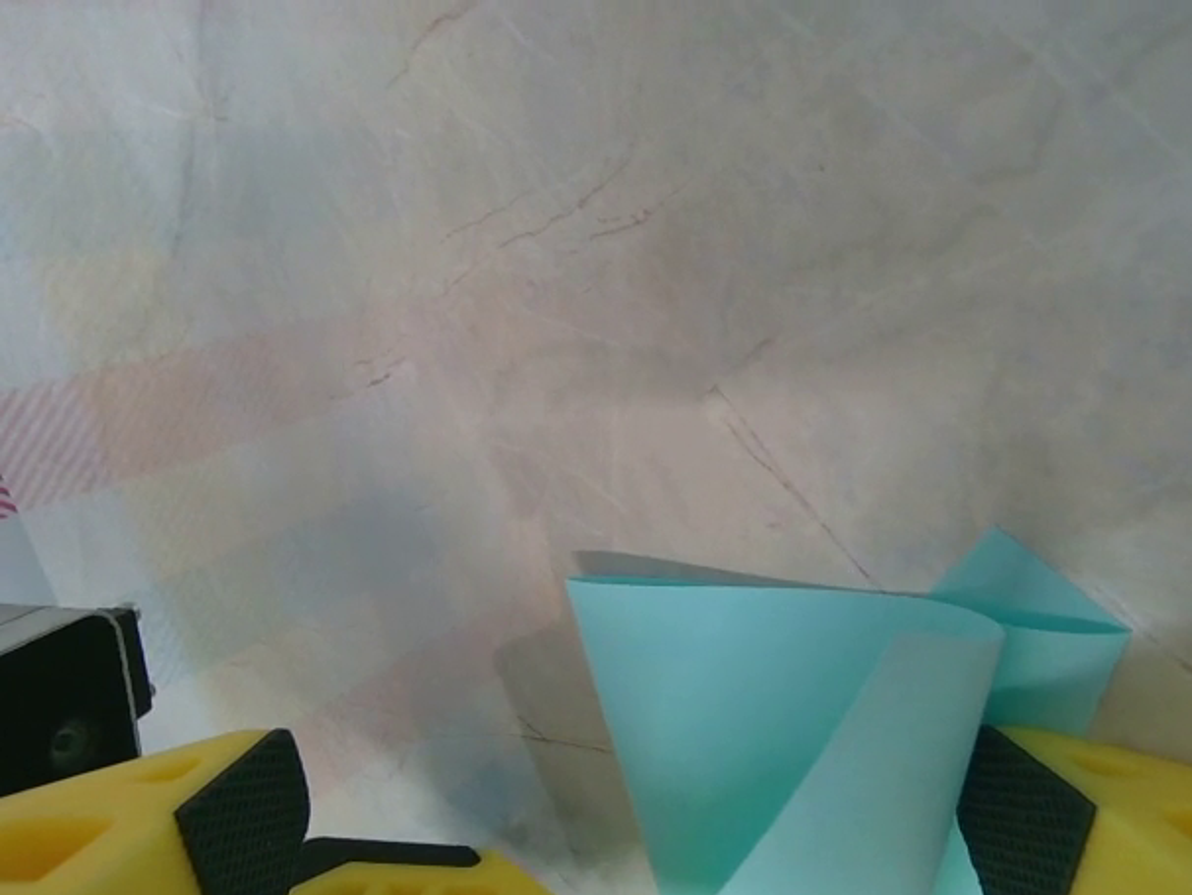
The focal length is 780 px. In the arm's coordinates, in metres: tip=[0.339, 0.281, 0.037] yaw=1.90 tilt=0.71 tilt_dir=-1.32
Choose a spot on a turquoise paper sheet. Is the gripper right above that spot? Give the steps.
Turquoise paper sheet: at (793, 726)
Where the gripper would land: (748, 663)
Offset right in the image ≈ 0.007 m
Offset up in the image ≈ -0.008 m
Image right, in the arm's axes = (cos(yaw), sin(yaw)) = (cos(1.90), sin(1.90)) = (-0.323, 0.946)
Image up, in the arm's axes = (-sin(yaw), cos(yaw)) = (-0.946, -0.323)
Move = offset right × image right + offset up × image up = 0.007 × (-0.323, 0.946) + (-0.008) × (-0.946, -0.323) = (0.005, 0.009) m
Target = tip + move = (0.339, 0.281) + (0.005, 0.009) = (0.344, 0.290) m
Length of the move = √(0.005² + 0.009²) = 0.010 m
Lined up (within 0.02 m)? 0.010 < 0.02, so yes
